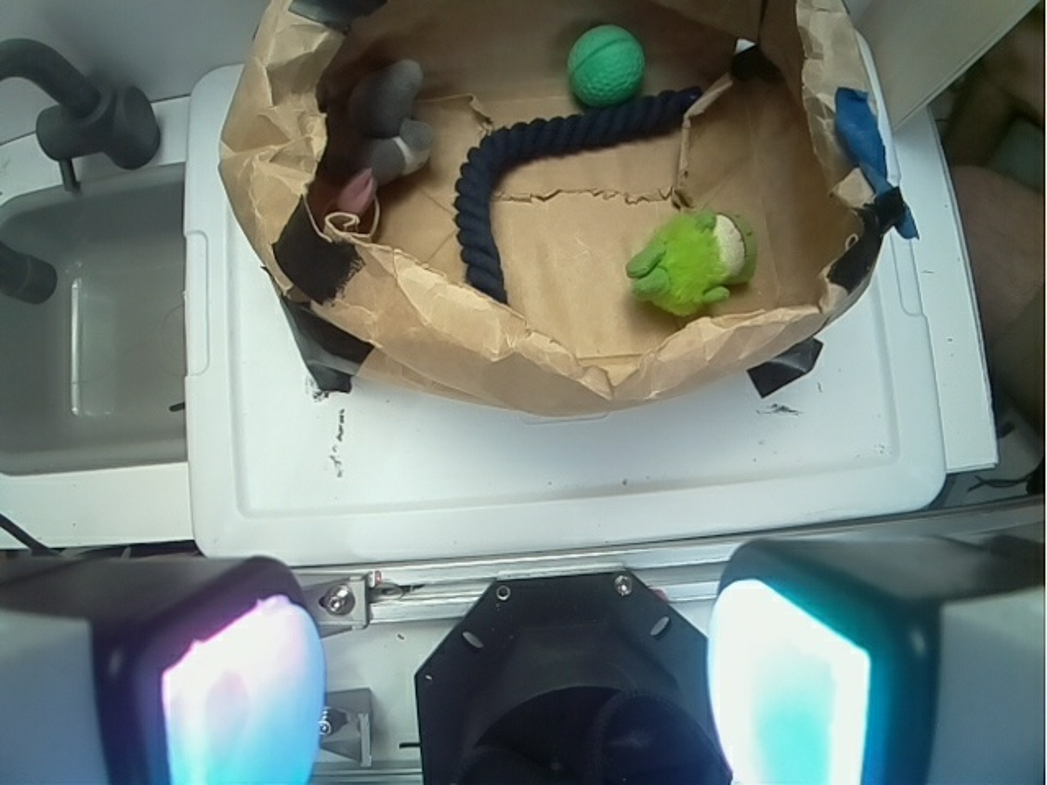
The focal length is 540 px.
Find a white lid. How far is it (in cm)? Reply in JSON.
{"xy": [571, 465], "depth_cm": 28.3}
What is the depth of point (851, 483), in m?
0.279
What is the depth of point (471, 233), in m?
0.263
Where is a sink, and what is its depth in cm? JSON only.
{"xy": [84, 326], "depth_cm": 33.1}
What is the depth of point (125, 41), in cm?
28.9
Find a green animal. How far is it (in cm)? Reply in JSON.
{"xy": [694, 264], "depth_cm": 25.3}
